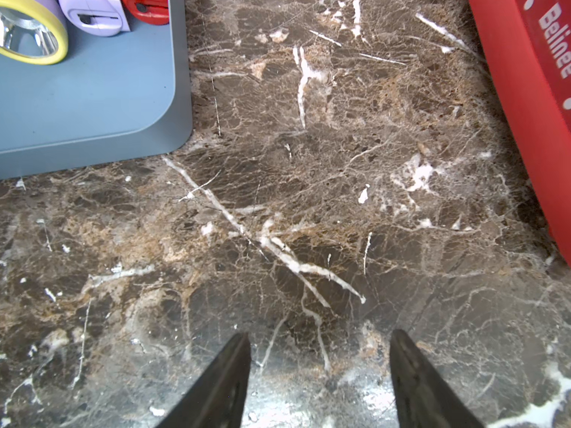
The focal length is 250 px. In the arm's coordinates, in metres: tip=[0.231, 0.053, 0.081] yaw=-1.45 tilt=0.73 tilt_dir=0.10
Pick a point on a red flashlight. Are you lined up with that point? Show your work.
Red flashlight: pixel (144, 5)
Going straight down, the gripper lands at: (318, 316)
Error right in the image ≈ -0.134 m
Error up in the image ≈ 0.208 m
Image right, in the arm's axes = (cos(yaw), sin(yaw)) = (cos(-1.45), sin(-1.45)) = (0.121, -0.993)
Image up, in the arm's axes = (-sin(yaw), cos(yaw)) = (0.993, 0.121)
Move = error right × image right + error up × image up = -0.134 × (0.121, -0.993) + 0.208 × (0.993, 0.121) = (0.190, 0.158) m
Target = tip + move = (0.231, 0.053) + (0.190, 0.158) = (0.421, 0.211) m
Length of the move = √(0.190² + 0.158²) = 0.247 m
Lined up (within 0.02 m)? 0.247 ≥ 0.02, so no
